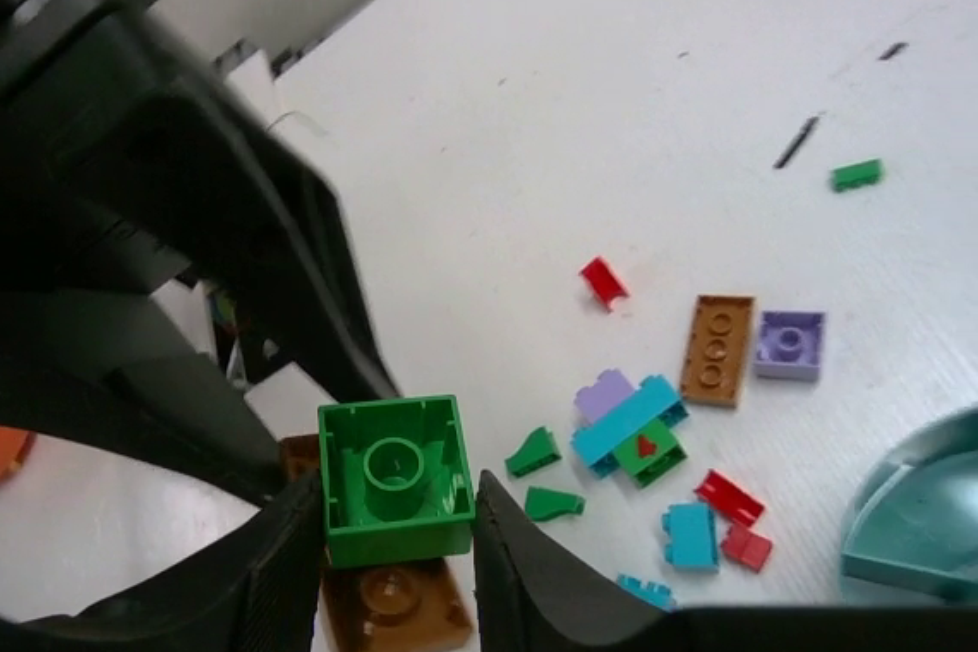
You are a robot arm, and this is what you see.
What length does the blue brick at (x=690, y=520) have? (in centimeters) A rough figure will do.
3
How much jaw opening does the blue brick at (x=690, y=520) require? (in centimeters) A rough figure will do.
2
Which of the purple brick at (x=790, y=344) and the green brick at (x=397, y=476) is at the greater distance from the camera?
purple brick
